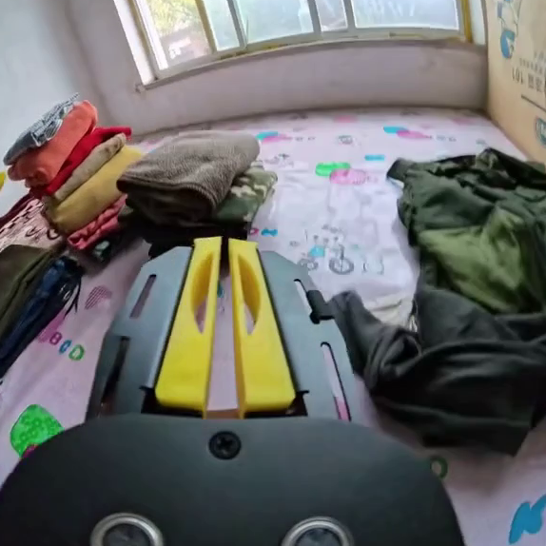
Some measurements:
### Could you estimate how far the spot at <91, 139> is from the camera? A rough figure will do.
631 mm.

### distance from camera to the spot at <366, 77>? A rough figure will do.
1347 mm.

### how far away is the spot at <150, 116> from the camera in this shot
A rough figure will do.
1837 mm.

